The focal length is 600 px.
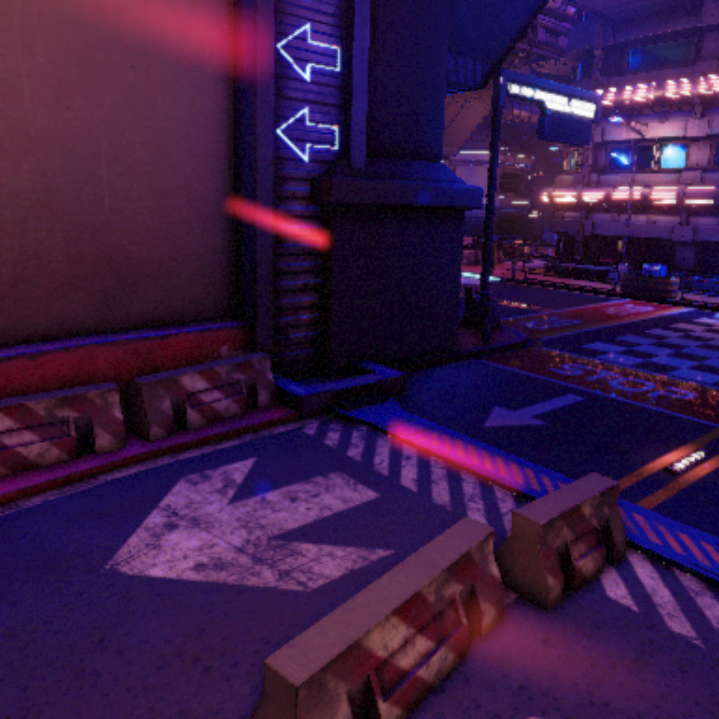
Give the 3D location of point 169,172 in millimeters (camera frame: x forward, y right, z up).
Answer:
(10087, -3284, 3235)

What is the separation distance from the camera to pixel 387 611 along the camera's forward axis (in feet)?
14.4

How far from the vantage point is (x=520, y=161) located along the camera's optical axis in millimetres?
60646

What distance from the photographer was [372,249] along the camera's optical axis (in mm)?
12241

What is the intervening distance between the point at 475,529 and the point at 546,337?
13153 millimetres

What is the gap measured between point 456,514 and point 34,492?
17.1 ft

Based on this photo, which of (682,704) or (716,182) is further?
(716,182)

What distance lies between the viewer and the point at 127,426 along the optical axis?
942 cm

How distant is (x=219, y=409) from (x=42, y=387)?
2.62 m

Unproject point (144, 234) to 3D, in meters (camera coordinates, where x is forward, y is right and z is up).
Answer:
(10.05, -3.67, 2.15)

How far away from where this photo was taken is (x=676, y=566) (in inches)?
255

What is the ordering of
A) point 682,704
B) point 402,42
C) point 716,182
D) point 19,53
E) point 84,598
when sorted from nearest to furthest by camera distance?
point 682,704 < point 84,598 < point 19,53 < point 402,42 < point 716,182

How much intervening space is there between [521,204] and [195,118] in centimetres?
5691

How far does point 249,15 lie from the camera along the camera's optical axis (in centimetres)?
981

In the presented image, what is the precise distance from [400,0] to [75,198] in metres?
7.65

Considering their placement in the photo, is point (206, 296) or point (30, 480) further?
point (206, 296)

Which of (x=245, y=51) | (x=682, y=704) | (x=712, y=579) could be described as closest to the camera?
(x=682, y=704)

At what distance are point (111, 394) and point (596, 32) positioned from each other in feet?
101

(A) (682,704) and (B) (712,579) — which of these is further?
(B) (712,579)

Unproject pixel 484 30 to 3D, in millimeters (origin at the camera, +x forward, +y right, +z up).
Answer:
(16258, 3512, 9252)

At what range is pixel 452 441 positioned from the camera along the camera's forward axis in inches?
372

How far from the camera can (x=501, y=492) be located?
8031mm

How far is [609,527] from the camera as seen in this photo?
6.45 meters
